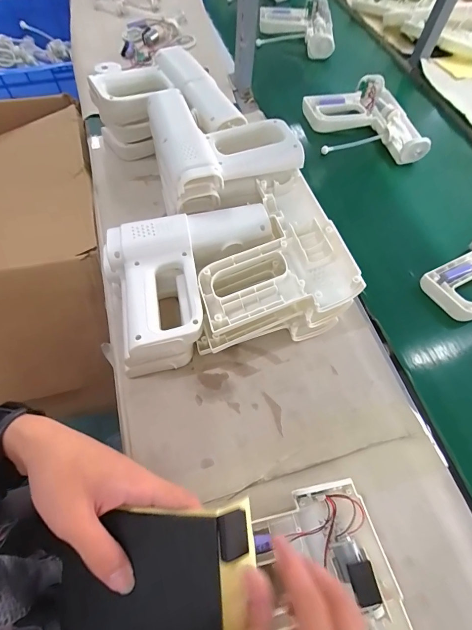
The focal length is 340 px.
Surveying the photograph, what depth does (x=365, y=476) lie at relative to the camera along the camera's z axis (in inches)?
14.90

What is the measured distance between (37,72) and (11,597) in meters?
1.061

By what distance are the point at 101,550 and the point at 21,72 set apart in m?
1.074

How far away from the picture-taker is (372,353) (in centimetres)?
44.5

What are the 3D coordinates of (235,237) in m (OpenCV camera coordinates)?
(-0.001, -0.099, 0.437)

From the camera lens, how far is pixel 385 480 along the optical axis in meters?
0.377

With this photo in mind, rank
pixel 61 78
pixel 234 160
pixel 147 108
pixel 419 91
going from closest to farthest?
pixel 234 160
pixel 147 108
pixel 419 91
pixel 61 78

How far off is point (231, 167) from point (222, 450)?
35.9 centimetres

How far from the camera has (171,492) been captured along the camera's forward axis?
0.252 m

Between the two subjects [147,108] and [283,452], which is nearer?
[283,452]

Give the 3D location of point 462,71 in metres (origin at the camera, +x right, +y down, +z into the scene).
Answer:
(0.523, -0.562, 0.790)

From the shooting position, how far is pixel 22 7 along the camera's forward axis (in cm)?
95.7

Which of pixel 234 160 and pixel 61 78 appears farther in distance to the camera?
pixel 61 78

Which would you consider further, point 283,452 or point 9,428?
point 283,452

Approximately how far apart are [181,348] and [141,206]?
0.974ft

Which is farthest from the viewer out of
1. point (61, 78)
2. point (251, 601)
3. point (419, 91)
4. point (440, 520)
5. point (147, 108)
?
point (61, 78)

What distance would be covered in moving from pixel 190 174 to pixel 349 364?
31.6 cm

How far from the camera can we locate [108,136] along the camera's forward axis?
606 millimetres

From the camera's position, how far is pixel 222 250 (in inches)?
17.39

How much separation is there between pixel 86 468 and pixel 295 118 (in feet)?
3.543

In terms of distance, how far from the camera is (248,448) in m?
0.390

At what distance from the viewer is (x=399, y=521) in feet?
1.178

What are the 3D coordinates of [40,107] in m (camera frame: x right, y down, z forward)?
(-0.412, -0.436, 0.720)
